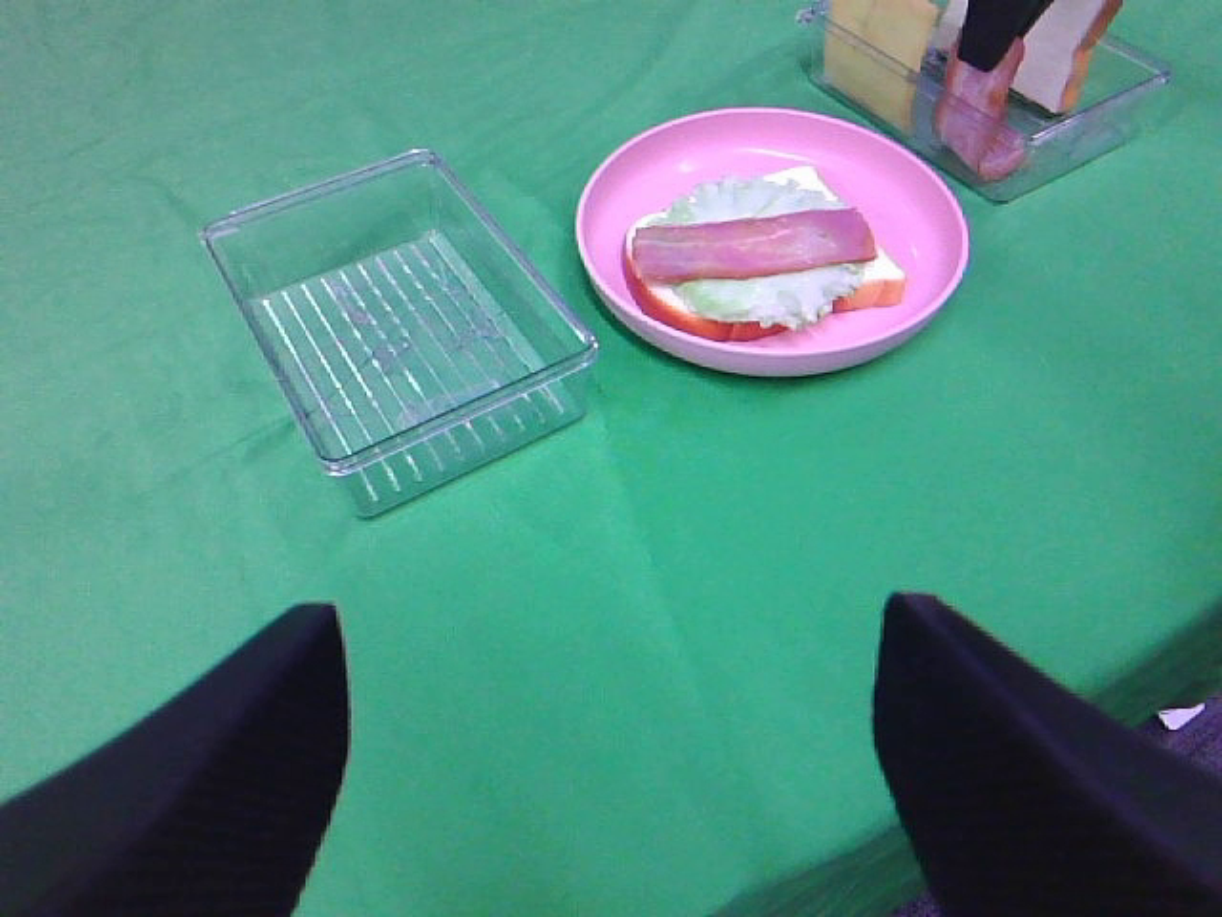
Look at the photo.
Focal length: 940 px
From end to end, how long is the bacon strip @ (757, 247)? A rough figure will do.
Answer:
129 mm
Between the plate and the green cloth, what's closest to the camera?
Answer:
the green cloth
